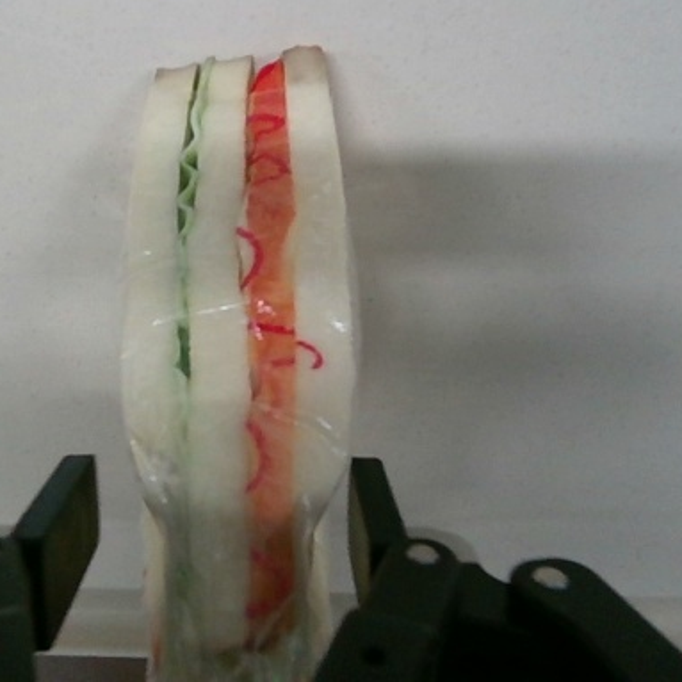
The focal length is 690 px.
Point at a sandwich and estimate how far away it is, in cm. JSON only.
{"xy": [239, 344], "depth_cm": 13.2}
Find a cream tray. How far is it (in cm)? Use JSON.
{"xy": [593, 93], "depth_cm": 18.6}
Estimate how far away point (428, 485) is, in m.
0.23
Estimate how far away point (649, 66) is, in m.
0.18
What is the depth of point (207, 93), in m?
0.18
